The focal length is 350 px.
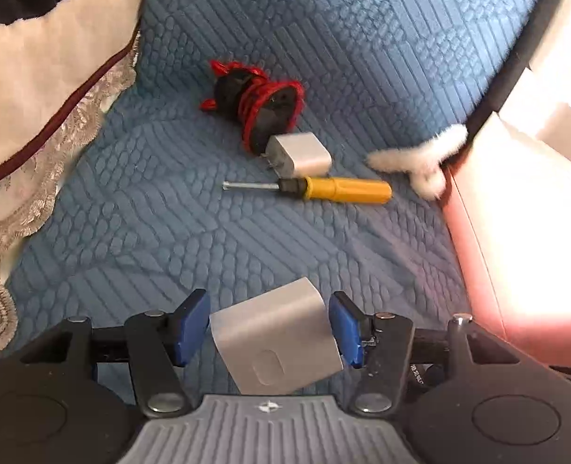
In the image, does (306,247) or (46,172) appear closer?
(46,172)

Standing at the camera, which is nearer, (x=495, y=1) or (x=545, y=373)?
(x=545, y=373)

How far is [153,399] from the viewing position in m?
0.061

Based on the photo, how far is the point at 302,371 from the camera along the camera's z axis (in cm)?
14.2

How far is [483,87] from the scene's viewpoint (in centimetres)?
30.1

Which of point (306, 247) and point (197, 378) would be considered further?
point (306, 247)

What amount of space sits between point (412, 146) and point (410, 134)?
15 millimetres

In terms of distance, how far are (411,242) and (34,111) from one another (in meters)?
0.316

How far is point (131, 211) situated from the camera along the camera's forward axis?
0.752 feet

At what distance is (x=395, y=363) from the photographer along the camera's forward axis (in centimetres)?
7.6

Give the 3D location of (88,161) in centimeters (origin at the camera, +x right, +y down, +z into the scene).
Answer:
(-15.3, -5.4, 23.8)

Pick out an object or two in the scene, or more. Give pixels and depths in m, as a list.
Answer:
- white charger cube (274, 344): 0.139 m
- blue quilted cushion (365, 25): 0.279 m

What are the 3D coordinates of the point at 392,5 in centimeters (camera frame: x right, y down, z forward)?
(10.1, -20.5, 26.0)

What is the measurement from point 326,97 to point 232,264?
20.9 centimetres

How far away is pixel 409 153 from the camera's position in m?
0.337

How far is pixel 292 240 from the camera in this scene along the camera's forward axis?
0.879 ft

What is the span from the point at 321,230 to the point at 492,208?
171 millimetres

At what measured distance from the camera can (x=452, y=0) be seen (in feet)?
0.810
